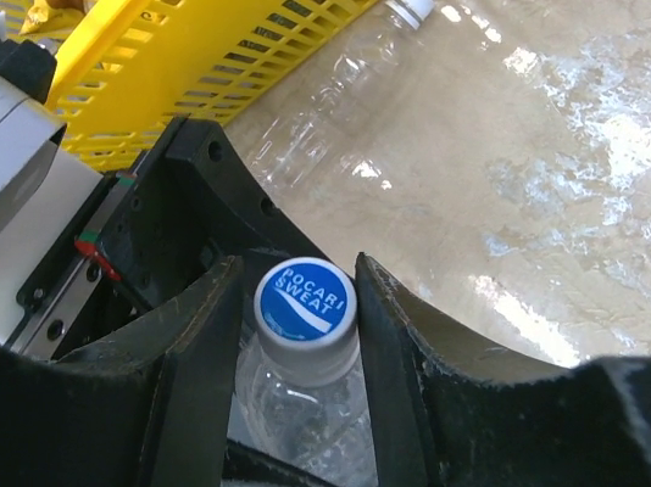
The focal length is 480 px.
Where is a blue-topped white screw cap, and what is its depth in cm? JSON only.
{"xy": [306, 297], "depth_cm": 13.4}
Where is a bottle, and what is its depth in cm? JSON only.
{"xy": [346, 84], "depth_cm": 42.2}
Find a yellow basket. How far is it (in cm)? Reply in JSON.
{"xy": [251, 11], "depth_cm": 31.7}
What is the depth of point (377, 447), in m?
0.11
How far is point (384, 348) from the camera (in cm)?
9.7
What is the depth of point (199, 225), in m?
0.19
